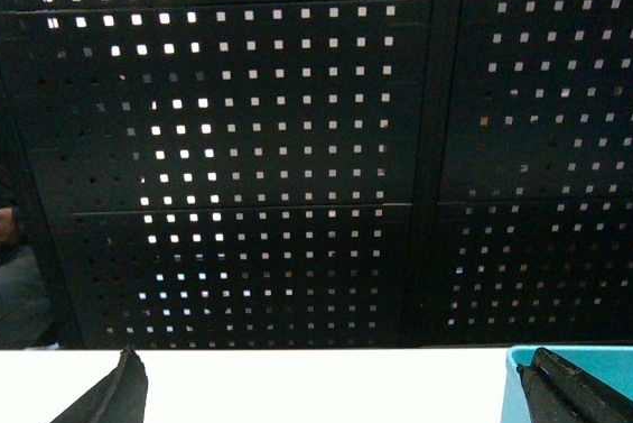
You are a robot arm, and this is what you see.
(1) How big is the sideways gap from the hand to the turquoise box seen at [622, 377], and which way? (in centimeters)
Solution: Right: 26.4 centimeters.
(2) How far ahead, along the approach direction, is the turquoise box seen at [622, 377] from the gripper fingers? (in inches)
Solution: About 8.0 inches.
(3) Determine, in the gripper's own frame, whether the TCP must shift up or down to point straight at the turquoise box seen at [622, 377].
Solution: Down.
